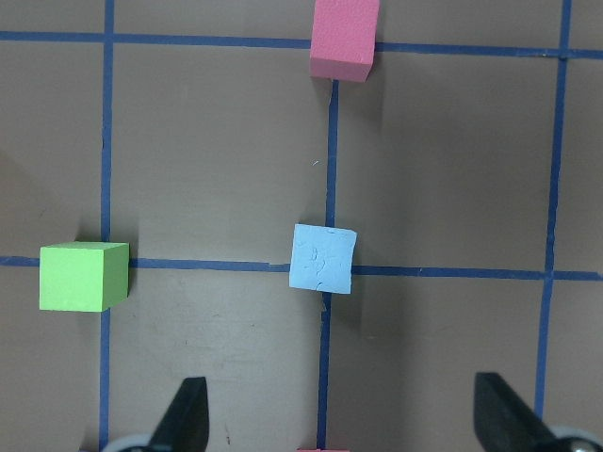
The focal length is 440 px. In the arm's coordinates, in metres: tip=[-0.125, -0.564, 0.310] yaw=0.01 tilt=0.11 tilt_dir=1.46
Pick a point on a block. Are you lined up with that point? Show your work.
Block: pixel (82, 273)
Going straight down, the gripper lands at: (316, 287)
Error right in the picture ≈ -0.221 m
Error up in the picture ≈ 0.018 m
Picture right, in the arm's axes = (cos(yaw), sin(yaw)) = (cos(0.01), sin(0.01)) = (1.000, 0.010)
Picture up, in the arm's axes = (-sin(yaw), cos(yaw)) = (-0.010, 1.000)
Move = error right * picture right + error up * picture up = -0.221 * (1.000, 0.010) + 0.018 * (-0.010, 1.000) = (-0.221, 0.016) m
Target = tip + move = (-0.125, -0.564) + (-0.221, 0.016) = (-0.346, -0.548) m
Distance to move = sqrt((-0.221)^2 + 0.016^2) = 0.222 m
Lined up (within 0.02 m)? 0.222 >= 0.02, so no
